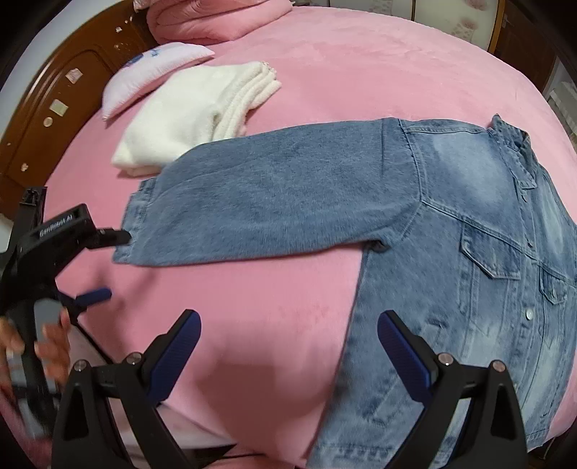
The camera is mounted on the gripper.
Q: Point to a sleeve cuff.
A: (x=135, y=223)
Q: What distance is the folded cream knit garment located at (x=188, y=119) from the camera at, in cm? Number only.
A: 29.1
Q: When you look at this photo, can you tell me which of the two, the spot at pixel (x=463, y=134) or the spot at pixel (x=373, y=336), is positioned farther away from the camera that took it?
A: spot at pixel (x=463, y=134)
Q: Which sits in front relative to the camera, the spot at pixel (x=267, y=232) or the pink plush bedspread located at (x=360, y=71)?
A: spot at pixel (x=267, y=232)
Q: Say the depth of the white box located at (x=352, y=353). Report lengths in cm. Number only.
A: Not visible
